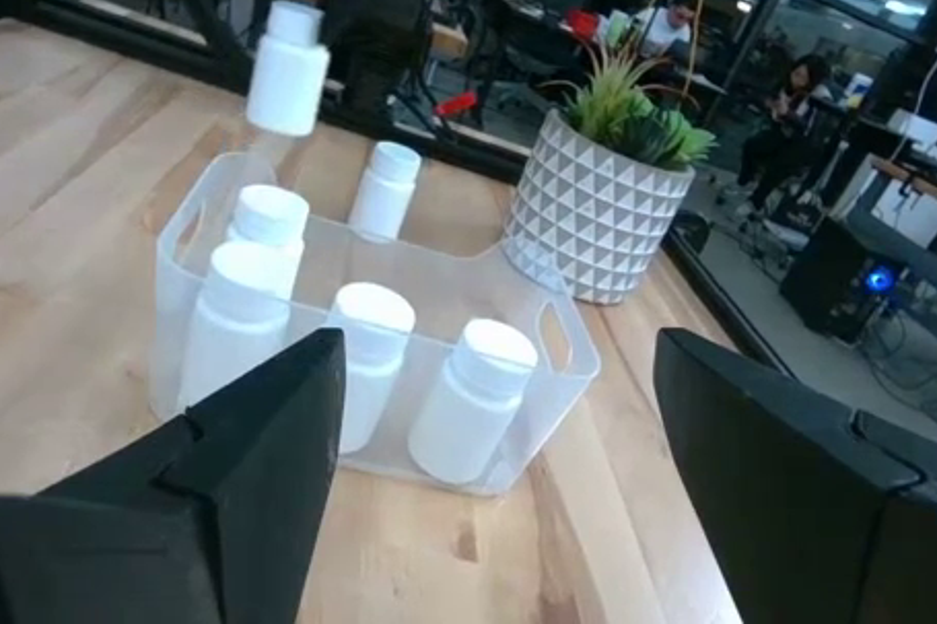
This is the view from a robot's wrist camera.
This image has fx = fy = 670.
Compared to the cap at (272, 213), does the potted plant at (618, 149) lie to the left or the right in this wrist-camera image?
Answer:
right
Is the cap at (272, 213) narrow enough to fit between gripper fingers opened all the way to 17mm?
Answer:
No.
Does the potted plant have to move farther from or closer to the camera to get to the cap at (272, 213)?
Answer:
closer
